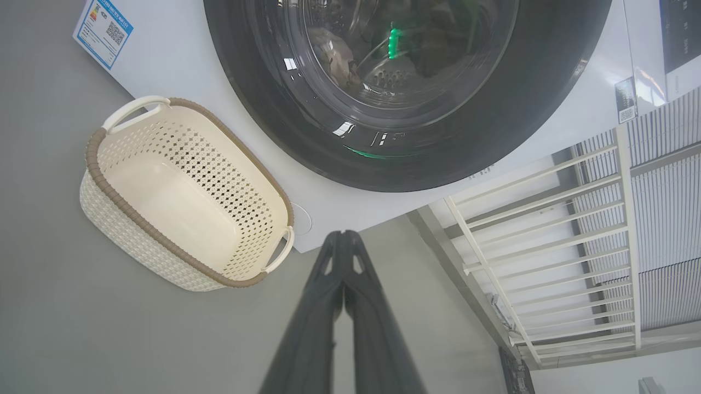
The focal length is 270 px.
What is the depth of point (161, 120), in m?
0.386
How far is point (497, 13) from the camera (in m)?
0.304
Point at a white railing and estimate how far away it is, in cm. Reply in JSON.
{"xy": [547, 245], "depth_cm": 153.9}
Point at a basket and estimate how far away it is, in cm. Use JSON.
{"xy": [181, 197], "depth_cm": 48.6}
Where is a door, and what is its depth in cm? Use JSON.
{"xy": [306, 125], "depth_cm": 39.0}
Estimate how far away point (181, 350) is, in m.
0.383
